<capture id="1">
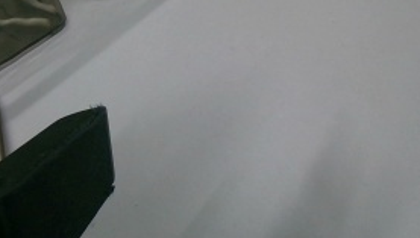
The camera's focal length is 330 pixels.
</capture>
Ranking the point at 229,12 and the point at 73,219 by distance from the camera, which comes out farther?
the point at 229,12

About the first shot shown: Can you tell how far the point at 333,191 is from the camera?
146 mm

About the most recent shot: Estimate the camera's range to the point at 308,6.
217 mm

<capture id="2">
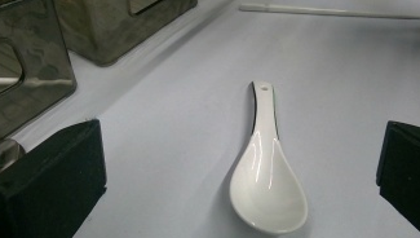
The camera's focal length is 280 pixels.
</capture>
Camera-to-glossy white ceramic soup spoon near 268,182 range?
175 mm

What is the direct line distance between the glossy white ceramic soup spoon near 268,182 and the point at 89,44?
170 mm

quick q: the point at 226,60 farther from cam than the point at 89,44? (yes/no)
yes

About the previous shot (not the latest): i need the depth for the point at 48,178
66 mm

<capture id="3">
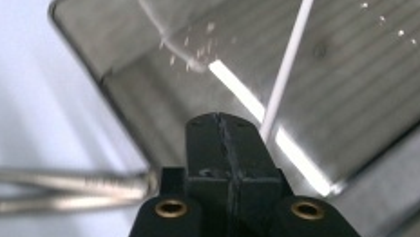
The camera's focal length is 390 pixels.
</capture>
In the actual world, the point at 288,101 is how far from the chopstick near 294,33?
51 mm

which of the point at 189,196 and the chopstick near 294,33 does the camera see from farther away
the chopstick near 294,33

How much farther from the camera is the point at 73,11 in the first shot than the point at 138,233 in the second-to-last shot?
57 mm

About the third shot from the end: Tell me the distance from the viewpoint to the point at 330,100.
174 mm

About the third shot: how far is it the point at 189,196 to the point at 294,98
178 mm

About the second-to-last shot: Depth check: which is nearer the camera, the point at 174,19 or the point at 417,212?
the point at 417,212

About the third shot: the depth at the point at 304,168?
228 mm

